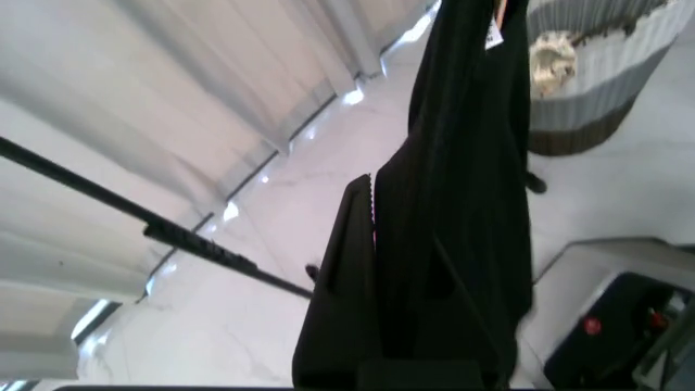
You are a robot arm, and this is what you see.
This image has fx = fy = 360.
### Which is closest to the camera between the surface at (216, 41) and the surface at (300, 168)?
surface at (216, 41)

### Which is closest to the camera between the surface at (606, 163) and the surface at (253, 160)?
surface at (606, 163)

### Which is closest to the camera between the surface at (41, 206) and the surface at (316, 86)?
surface at (41, 206)

